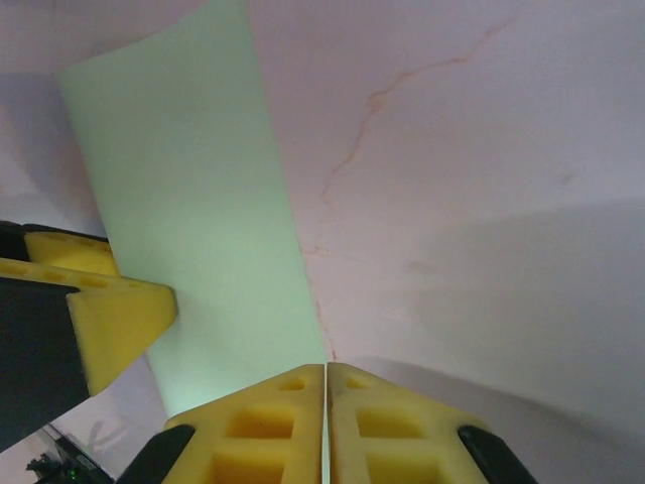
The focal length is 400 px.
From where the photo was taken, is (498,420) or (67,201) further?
(67,201)

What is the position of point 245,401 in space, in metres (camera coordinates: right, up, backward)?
(-0.014, -0.029, -0.072)

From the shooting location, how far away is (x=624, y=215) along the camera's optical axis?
0.07 metres

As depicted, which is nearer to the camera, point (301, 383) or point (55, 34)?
point (301, 383)

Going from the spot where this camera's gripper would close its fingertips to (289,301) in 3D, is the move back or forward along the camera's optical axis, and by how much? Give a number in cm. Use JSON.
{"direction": "forward", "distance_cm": 3.5}

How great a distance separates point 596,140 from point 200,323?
0.15 meters

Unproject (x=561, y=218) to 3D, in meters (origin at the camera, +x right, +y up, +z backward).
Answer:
(0.044, 0.004, -0.072)

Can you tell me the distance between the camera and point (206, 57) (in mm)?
118

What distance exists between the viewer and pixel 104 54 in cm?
15.4

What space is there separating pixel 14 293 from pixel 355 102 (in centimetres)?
11.0

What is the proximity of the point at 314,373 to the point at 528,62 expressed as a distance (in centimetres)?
7.1

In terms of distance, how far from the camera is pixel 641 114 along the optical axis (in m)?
0.06

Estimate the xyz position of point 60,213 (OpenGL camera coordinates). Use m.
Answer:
(-0.162, 0.018, -0.244)

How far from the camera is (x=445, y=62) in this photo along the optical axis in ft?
0.25

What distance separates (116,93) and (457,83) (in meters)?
0.14

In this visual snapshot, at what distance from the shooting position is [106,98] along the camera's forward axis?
16.3 centimetres

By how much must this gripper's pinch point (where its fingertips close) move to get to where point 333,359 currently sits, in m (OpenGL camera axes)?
(0.003, -0.003, -0.030)

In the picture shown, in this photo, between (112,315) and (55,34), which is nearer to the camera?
(112,315)

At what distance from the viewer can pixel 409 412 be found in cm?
7.0

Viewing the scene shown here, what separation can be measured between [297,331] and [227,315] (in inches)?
1.50

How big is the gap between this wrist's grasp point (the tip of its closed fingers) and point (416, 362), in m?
0.03

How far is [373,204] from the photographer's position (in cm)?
9.7

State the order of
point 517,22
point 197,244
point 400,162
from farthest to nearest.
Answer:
point 197,244 → point 400,162 → point 517,22

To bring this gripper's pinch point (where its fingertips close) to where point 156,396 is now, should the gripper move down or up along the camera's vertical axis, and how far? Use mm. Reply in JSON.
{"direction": "down", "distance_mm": 60}

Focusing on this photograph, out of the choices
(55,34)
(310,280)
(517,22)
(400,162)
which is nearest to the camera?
(517,22)

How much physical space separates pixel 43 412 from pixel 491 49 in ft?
0.51

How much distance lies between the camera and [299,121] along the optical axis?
0.10 m
